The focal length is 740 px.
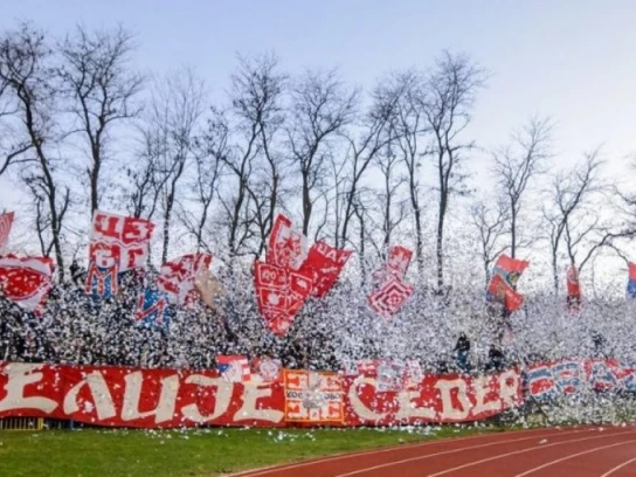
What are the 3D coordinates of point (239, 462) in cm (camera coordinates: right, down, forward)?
(-154, 437, 1438)

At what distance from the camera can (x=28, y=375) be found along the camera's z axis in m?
16.2

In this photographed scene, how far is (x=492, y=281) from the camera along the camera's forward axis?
90.9ft

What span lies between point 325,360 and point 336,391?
225 cm

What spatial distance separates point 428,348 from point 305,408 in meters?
6.11

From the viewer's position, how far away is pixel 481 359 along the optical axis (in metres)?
25.1

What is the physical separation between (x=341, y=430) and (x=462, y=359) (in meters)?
6.11

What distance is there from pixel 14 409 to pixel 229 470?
5.50m

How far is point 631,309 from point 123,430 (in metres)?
24.1

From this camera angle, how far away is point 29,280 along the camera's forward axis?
1781cm

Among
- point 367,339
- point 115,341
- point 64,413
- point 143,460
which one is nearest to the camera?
point 143,460

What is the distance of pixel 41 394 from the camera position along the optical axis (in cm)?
1625

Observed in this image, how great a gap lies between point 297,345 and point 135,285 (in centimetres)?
526

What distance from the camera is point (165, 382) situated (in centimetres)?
1793

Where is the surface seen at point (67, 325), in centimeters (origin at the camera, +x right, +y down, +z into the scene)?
(-657, 228, 1926)

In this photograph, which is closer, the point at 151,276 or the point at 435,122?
the point at 151,276

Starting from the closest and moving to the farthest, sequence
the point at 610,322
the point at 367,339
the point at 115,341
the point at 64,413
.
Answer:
the point at 64,413 → the point at 115,341 → the point at 367,339 → the point at 610,322

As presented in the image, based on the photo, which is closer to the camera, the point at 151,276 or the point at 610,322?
the point at 151,276

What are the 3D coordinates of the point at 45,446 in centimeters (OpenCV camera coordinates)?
(-516, 392, 1390)

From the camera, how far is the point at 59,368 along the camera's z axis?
16561 millimetres

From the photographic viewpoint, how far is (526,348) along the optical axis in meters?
26.7

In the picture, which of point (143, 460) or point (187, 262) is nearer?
point (143, 460)

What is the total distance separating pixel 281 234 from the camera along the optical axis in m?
21.1
